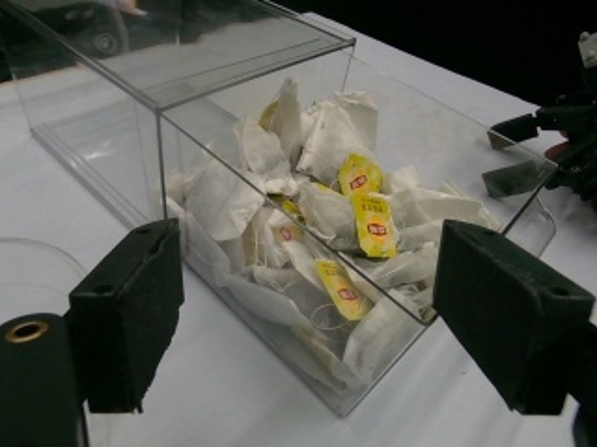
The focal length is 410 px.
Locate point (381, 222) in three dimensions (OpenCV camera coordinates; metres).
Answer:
(0.042, 0.000, 0.212)

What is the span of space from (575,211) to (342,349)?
0.29 meters

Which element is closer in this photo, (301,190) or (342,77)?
(301,190)

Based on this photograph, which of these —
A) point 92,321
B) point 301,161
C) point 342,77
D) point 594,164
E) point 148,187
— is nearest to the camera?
point 92,321

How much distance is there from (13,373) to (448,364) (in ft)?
0.76

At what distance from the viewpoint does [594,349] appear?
6.9 centimetres

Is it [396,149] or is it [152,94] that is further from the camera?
[396,149]

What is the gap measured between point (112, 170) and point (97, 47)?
14.8 centimetres

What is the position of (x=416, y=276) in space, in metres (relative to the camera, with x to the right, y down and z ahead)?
(0.055, 0.025, 0.195)

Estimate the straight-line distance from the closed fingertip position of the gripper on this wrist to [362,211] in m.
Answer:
0.10

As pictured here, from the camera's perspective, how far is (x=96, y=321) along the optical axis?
2.59 inches

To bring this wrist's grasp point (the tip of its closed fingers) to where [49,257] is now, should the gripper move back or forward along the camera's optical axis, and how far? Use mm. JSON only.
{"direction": "forward", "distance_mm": 21}

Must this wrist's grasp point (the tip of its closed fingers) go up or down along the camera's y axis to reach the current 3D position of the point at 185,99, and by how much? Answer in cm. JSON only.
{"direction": "up", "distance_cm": 6.4}

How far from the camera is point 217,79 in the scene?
0.20 meters

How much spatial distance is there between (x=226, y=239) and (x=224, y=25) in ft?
0.70

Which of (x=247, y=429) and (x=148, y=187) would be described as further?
(x=148, y=187)

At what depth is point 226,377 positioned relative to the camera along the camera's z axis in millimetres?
207

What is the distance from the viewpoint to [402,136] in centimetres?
26.9

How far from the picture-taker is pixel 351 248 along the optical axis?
20.2 cm

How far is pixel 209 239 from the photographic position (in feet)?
0.70

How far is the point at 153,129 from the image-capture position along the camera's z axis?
18.2 centimetres

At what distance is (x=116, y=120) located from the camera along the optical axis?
0.669 ft

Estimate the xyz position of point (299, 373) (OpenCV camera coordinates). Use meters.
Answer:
(0.000, 0.078, 0.211)

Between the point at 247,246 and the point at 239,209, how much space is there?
0.02m

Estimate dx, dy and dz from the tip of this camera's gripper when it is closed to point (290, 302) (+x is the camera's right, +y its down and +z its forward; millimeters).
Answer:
(-6, 28, 70)

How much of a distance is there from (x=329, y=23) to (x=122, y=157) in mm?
509

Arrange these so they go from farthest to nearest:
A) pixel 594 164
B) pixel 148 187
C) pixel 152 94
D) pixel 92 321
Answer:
pixel 594 164
pixel 148 187
pixel 152 94
pixel 92 321
